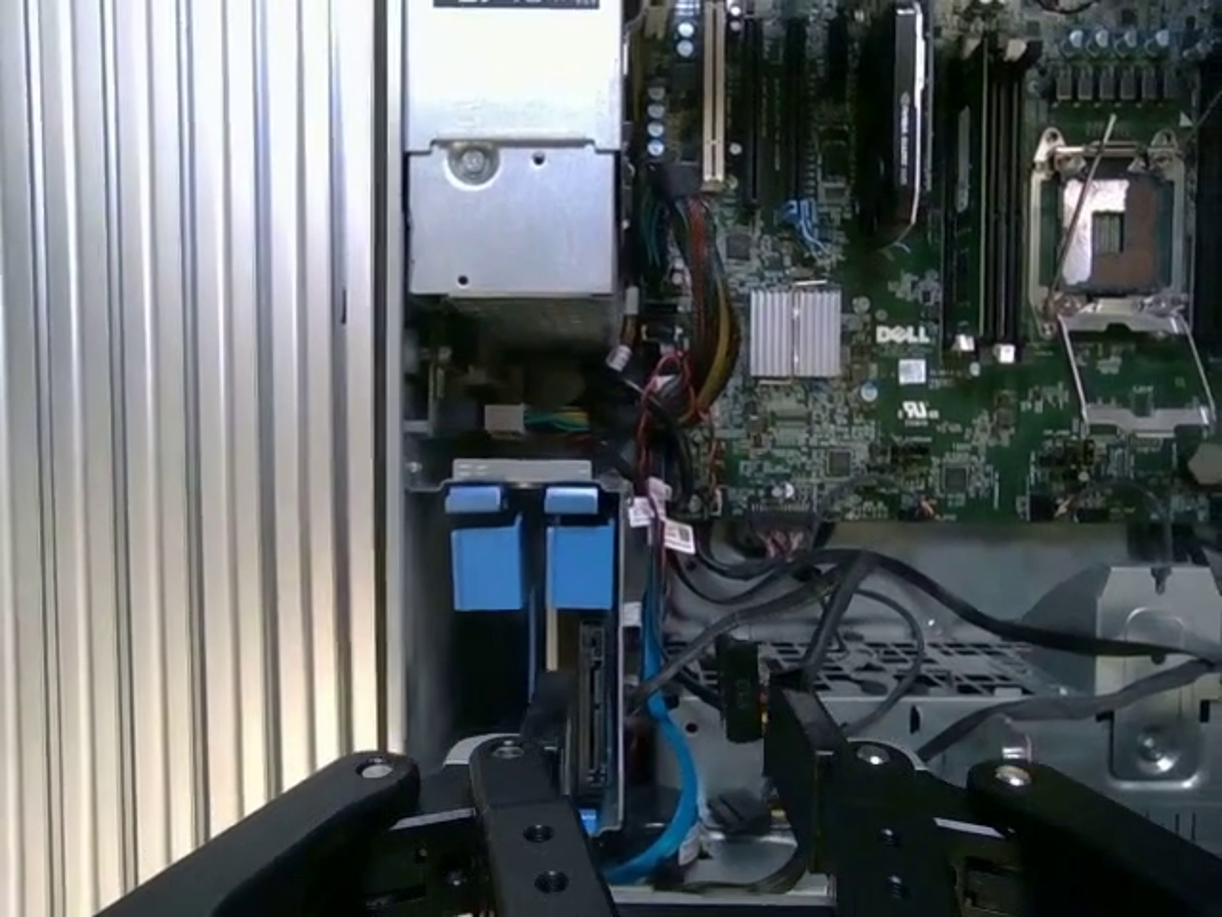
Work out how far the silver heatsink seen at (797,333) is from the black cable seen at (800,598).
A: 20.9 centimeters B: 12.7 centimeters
B
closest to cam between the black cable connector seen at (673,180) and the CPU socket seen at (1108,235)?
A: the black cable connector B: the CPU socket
A
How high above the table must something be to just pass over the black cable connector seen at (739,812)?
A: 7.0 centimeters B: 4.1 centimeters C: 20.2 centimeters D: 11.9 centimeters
D
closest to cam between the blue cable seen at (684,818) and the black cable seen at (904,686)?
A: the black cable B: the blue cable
B
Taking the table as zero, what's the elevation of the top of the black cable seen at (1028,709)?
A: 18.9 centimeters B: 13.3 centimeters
B
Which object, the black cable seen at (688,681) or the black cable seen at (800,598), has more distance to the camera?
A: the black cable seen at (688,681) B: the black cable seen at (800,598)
B
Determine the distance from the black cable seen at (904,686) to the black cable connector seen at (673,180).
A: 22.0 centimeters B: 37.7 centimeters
A
